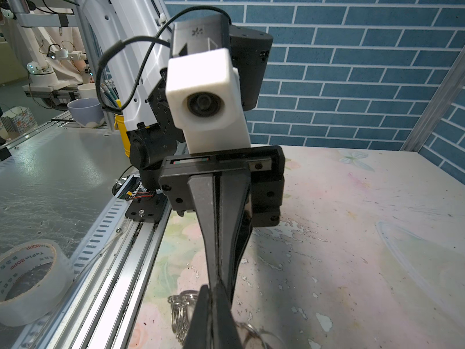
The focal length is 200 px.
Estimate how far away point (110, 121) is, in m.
0.694
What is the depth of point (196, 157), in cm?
16.1
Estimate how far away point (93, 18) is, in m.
0.282
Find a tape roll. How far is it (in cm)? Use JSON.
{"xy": [15, 311], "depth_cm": 23.8}
